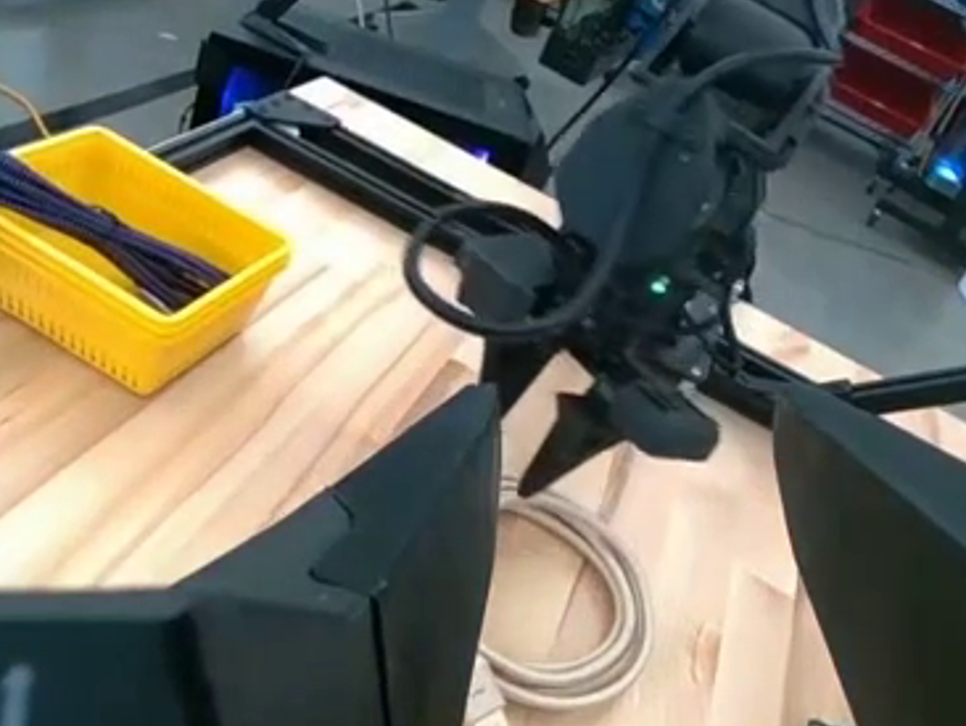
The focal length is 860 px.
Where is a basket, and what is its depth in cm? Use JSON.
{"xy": [35, 270], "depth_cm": 44.1}
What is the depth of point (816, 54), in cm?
40.0
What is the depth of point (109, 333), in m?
0.445
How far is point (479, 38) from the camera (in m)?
2.812
